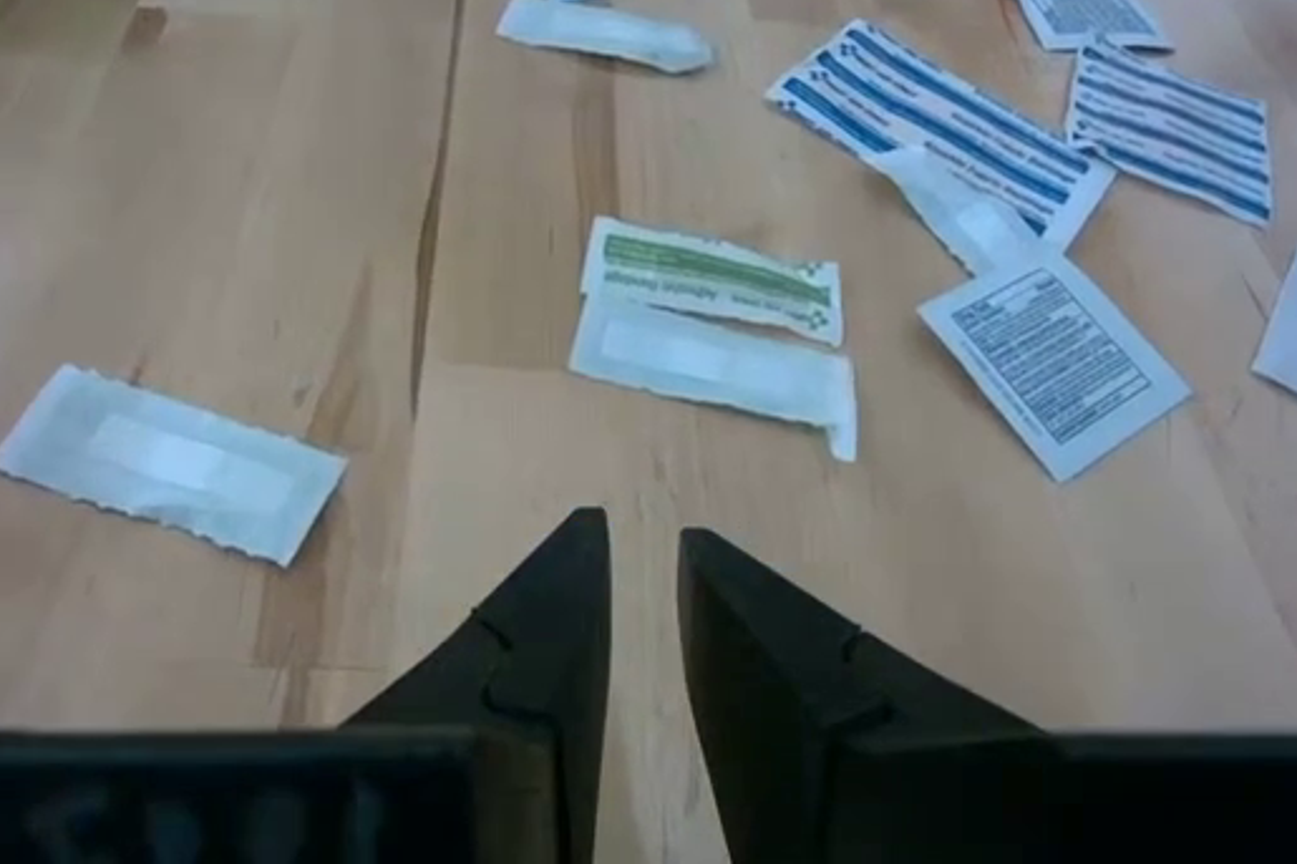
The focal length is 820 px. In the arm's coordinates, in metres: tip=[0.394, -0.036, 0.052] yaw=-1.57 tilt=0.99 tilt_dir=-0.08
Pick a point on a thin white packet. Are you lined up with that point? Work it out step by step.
Thin white packet: pixel (137, 452)
Where the gripper would land if lowered straight down: (598, 662)
Error right in the picture ≈ -0.087 m
Error up in the picture ≈ 0.035 m
Picture right, in the arm's axes = (cos(yaw), sin(yaw)) = (cos(-1.57), sin(-1.57)) = (0.001, -1.000)
Picture up, in the arm's axes = (-sin(yaw), cos(yaw)) = (1.000, 0.001)
Move = error right × picture right + error up × picture up = -0.087 × (0.001, -1.000) + 0.035 × (1.000, 0.001) = (0.035, 0.087) m
New position = tip + move = (0.394, -0.036) + (0.035, 0.087) = (0.429, 0.051) m
Length of the move = √(0.035² + 0.087²) = 0.094 m
Lined up (within 0.02 m)? 0.094 ≥ 0.02, so no
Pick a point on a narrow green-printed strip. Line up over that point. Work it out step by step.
Narrow green-printed strip: pixel (628, 250)
Where the gripper would land if lowered straight down: (598, 662)
Error right in the picture ≈ 0.008 m
Error up in the picture ≈ 0.096 m
Picture right, in the arm's axes = (cos(yaw), sin(yaw)) = (cos(-1.57), sin(-1.57)) = (0.001, -1.000)
Picture up, in the arm's axes = (-sin(yaw), cos(yaw)) = (1.000, 0.001)
Move = error right × picture right + error up × picture up = 0.008 × (0.001, -1.000) + 0.096 × (1.000, 0.001) = (0.096, -0.008) m
New position = tip + move = (0.394, -0.036) + (0.096, -0.008) = (0.490, -0.044) m
Length of the move = √(0.096² + (-0.008)²) = 0.096 m
Lined up to begin with (within 0.02 m)? 0.096 ≥ 0.02, so no
